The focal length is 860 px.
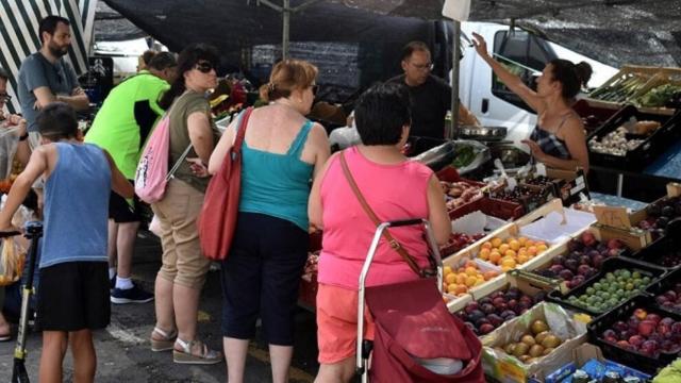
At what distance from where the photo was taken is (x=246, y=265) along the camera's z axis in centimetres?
424

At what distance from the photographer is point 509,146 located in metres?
7.58

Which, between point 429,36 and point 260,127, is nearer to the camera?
point 260,127

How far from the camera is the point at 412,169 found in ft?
10.9

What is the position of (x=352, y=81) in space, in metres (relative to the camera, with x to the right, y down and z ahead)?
(0.14, -1.23, 9.56)

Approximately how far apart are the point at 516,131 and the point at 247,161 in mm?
6529

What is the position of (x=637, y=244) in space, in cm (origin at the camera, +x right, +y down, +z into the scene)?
(164, 29, 473)

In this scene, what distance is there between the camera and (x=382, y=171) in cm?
332

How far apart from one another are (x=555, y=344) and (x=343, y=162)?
141 centimetres

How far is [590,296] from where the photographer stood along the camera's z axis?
14.0 ft

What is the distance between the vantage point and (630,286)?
14.1 ft

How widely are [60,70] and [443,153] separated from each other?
3.13 meters

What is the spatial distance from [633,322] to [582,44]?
12.6 ft

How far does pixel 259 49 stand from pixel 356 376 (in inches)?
207

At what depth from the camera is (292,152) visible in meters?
4.03

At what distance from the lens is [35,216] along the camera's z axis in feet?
18.9

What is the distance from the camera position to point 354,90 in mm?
9570

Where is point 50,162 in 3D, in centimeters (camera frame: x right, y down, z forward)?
(-138, -14, 410)

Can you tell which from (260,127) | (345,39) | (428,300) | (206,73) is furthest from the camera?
(345,39)

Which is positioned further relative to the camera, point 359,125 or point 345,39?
point 345,39

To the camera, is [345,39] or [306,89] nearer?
[306,89]

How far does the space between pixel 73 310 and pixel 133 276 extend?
302 cm

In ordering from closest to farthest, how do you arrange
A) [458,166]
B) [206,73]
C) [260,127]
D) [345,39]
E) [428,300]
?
[428,300], [260,127], [206,73], [458,166], [345,39]
